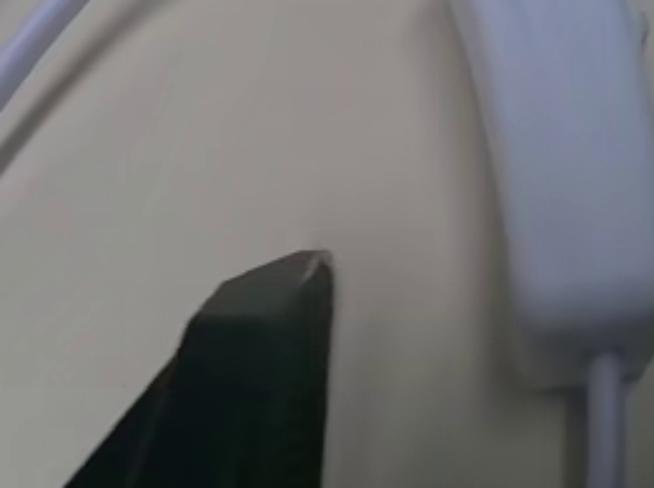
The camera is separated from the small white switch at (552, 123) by 8.7 centimetres.
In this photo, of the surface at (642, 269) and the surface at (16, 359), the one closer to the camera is the surface at (642, 269).
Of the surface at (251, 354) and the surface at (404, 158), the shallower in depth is the surface at (251, 354).
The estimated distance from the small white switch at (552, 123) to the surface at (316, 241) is 3.9 centimetres.
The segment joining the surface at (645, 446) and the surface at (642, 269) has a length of 2.4 centimetres.
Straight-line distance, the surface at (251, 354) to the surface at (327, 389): 2.1 centimetres.
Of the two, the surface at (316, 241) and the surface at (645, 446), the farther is the surface at (316, 241).
